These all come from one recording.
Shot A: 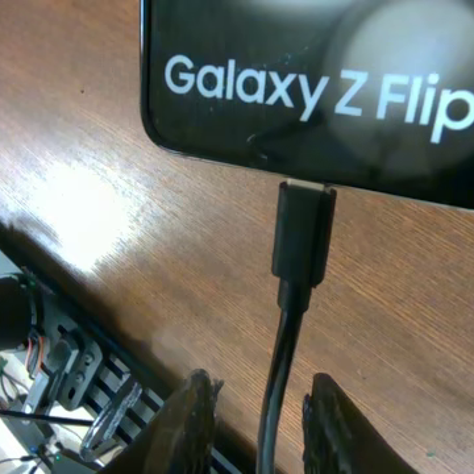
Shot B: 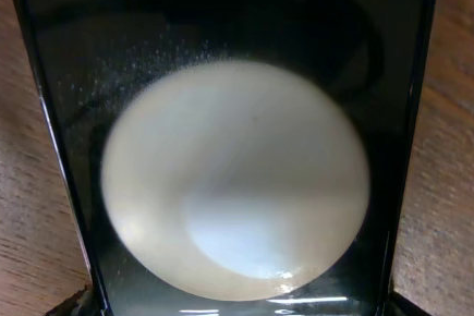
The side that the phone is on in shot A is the right.
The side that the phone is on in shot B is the left.
